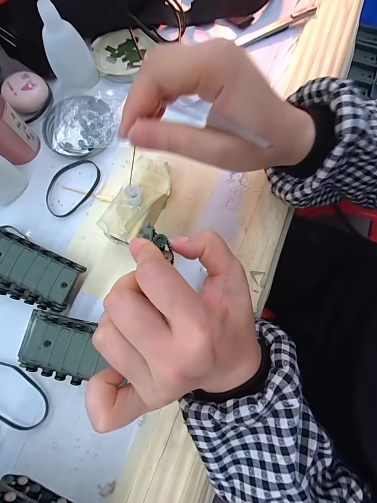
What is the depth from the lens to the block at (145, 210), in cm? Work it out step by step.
Edge pixels: (165, 162), (114, 241)
True span across the line of sight ≈ 8.3 cm
Span in the image = √((165 - 114)² + (241 - 162)²) = 94 px
Focal length ≈ 240 px
Distance from the camera = focal length × true span / span in the image = 240 × 8.3 / 94 = 21.2 cm
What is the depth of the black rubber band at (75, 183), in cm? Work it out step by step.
Edge pixels: (47, 209), (95, 163)
True span across the line of sight ≈ 7.1 cm
Span in the image = √((95 - 47)² + (209 - 163)²) = 66 px
Distance from the camera = focal length × true span / span in the image = 240 × 7.1 / 66 = 25.8 cm
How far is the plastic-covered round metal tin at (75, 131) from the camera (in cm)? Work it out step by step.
Edge pixels: (42, 126), (118, 126)
True span across the line of sight ≈ 8.6 cm
Span in the image = 118 - 42 = 76 px
Distance from the camera = focal length × true span / span in the image = 240 × 8.6 / 76 = 27.2 cm
